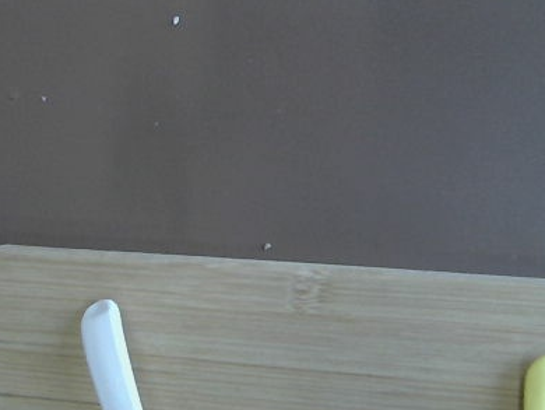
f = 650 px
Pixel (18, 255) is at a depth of 0.279 metres.
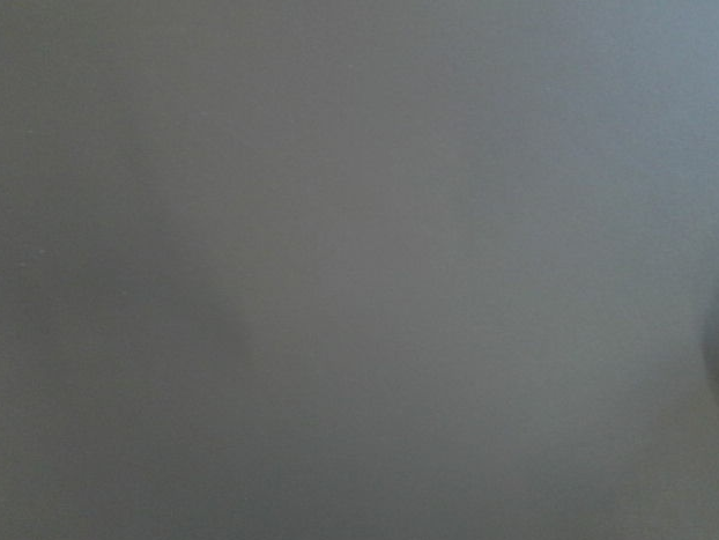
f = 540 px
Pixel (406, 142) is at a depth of 0.224 metres.
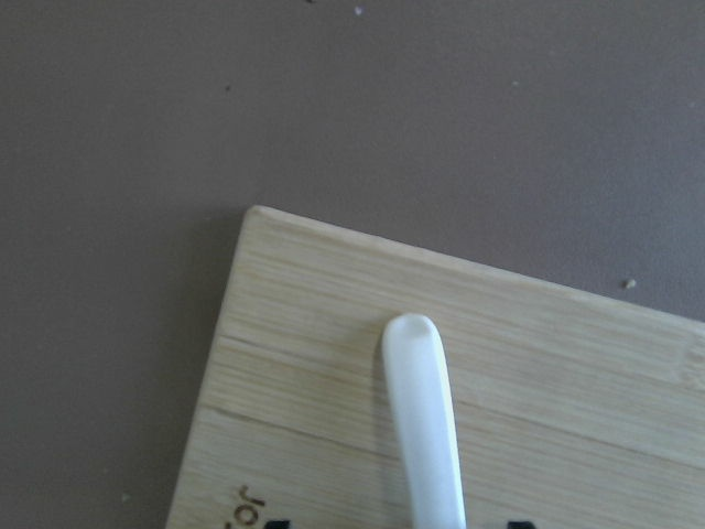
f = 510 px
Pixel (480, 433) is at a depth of 0.153 metres.
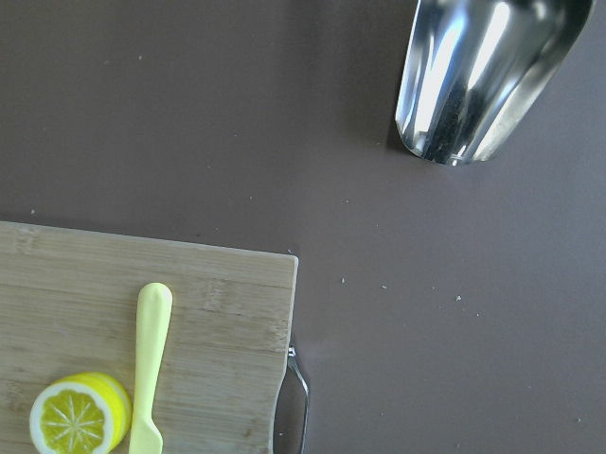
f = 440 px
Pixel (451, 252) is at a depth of 0.306 metres.
